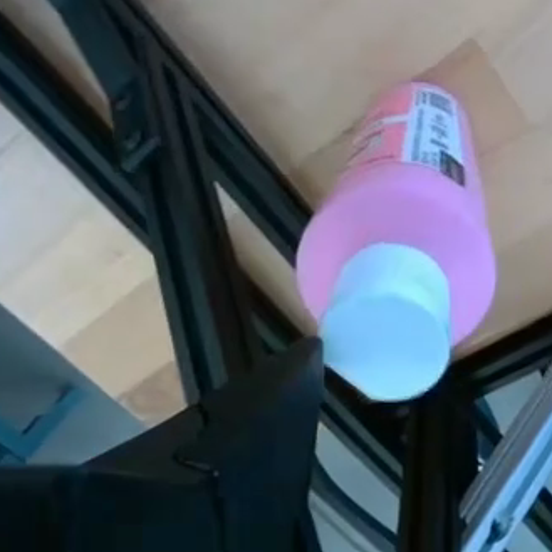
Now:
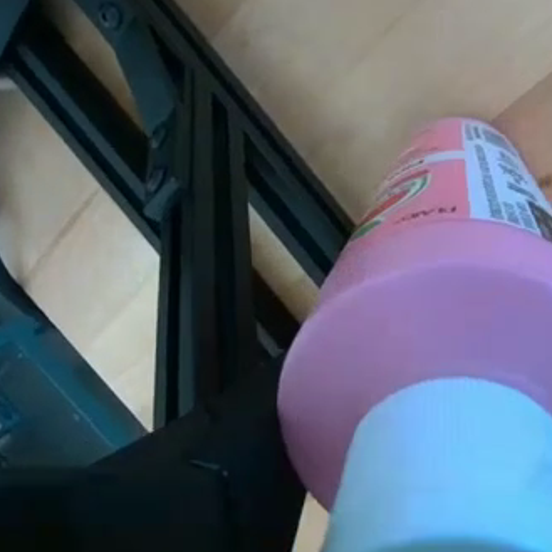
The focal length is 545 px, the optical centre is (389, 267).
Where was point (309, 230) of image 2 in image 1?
[247, 179]
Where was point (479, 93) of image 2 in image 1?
[387, 71]
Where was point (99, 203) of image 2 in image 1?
[15, 154]
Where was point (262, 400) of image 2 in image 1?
on the gripper
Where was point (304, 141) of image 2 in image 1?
[237, 102]
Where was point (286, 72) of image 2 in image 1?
[221, 41]
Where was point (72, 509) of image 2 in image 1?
on the gripper
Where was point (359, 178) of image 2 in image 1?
[286, 135]
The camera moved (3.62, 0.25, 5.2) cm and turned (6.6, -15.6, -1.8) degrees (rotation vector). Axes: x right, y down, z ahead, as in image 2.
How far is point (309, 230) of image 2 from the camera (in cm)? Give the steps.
Match in image 1: (247, 179)
Lens distortion: small
Corrected for the turn = (247, 179) rotated by (-6.6, 15.6, 1.8) degrees = (401, 243)
Parallax in x = 401 - 309 = 92 px
Pixels from centre = 401 - 389 = 12 px
Depth = (focal length * move right - pixels from centre * move ahead) / parallax = (545 * 3.62 - 12 * 5.2) / 92 = (1972.9 - 62.4) / 92 = 1910.5 / 92 = 20.8 cm
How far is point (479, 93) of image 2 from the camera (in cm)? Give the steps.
Match in image 1: (387, 71)
Lens distortion: small
Corrected for the turn = (387, 71) rotated by (-6.6, 15.6, 1.8) degrees = (542, 136)
Parallax in x = 542 - 479 = 63 px
Pixels from centre = 542 - 389 = 153 px
Depth = (focal length * move right - pixels from centre * move ahead) / parallax = (545 * 3.62 - 153 * 5.2) / 63 = (1972.9 - 795.6) / 63 = 1177.3 / 63 = 18.7 cm
